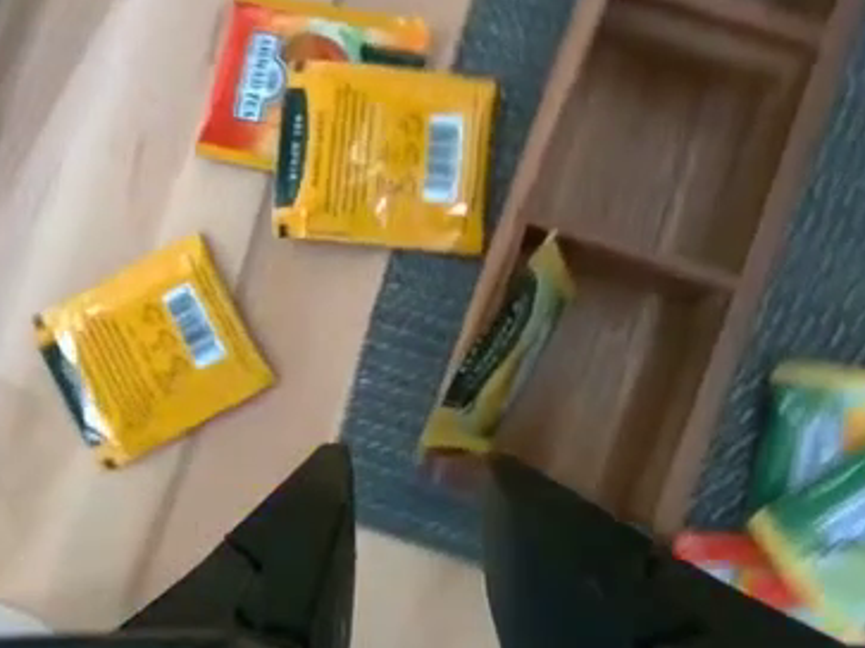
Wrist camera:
Would tapping the wooden tray at pixel x=677, y=125 from the left move it closer to the middle of the image?
no

To centre the yellow sachet at pixel x=148, y=351 by extending the frame, which side should I extend, left or right?
left

If the camera pans right, will the wooden tray at pixel x=677, y=125 drift toward the middle of the frame?
yes

